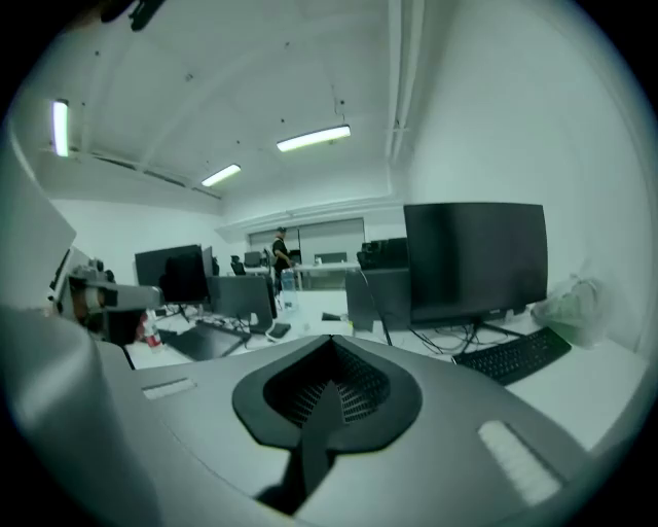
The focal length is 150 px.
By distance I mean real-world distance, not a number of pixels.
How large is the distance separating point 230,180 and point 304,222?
2.581 meters

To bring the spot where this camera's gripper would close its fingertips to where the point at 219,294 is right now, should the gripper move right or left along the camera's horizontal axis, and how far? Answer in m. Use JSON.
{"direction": "left", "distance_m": 0.678}

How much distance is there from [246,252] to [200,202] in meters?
2.085

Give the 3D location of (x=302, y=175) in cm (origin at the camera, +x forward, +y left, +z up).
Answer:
(346.0, 70.1, 205.7)

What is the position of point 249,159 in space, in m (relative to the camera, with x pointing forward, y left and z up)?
(2.981, 1.920, 2.354)

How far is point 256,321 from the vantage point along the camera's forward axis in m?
0.733

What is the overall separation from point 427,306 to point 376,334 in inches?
9.82

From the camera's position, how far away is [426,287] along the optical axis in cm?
41.2

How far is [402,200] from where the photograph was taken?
3077 millimetres

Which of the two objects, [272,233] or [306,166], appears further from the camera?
[272,233]

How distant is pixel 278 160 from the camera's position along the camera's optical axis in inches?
124.87

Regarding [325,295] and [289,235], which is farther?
[289,235]

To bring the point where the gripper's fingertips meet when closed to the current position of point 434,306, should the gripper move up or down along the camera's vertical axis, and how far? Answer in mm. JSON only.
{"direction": "down", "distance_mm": 88}

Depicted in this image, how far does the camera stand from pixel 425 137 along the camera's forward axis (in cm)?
166.2

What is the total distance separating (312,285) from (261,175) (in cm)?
327.6

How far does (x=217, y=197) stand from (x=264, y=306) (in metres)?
5.362

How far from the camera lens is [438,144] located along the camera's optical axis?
4.494ft

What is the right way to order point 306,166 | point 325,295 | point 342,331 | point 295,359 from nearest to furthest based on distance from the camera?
1. point 295,359
2. point 342,331
3. point 325,295
4. point 306,166

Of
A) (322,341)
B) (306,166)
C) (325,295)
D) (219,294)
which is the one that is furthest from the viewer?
(306,166)

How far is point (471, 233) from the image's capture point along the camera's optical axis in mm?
367

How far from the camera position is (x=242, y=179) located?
3.741 metres

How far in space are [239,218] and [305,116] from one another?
3345mm

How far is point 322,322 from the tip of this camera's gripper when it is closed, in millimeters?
606

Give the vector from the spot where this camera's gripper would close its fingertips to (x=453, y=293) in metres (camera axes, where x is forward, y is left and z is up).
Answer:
(0.282, -0.376, -0.050)

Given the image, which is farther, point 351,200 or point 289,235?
point 289,235

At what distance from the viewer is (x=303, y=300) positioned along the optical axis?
1.112 meters

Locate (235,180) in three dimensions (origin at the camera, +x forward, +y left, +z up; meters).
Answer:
(3.764, 2.765, 2.290)
